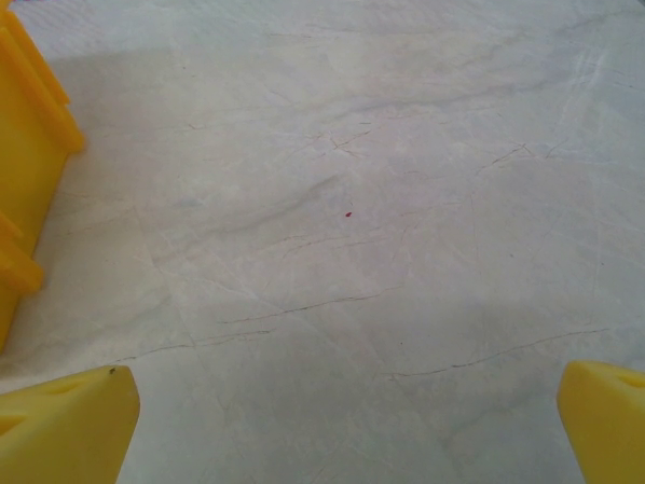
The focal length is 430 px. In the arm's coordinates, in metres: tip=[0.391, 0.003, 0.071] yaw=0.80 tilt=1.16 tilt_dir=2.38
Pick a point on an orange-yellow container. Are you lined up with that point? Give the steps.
Orange-yellow container: at (39, 133)
Where the gripper would land if it went straight down: (352, 450)
Offset right in the picture ≈ -0.150 m
Offset up in the picture ≈ 0.133 m
Picture right, in the arm's axes = (cos(yaw), sin(yaw)) = (cos(0.80), sin(0.80)) = (0.697, 0.717)
Picture up, in the arm's axes = (-sin(yaw), cos(yaw)) = (-0.717, 0.697)
Move = offset right × picture right + offset up × picture up = -0.150 × (0.697, 0.717) + 0.133 × (-0.717, 0.697) = (-0.200, -0.015) m
New position = tip + move = (0.391, 0.003) + (-0.200, -0.015) = (0.191, -0.012) m
Distance to move = √((-0.200)² + (-0.015)²) = 0.201 m
Lined up (within 0.02 m)? 0.201 ≥ 0.02, so no
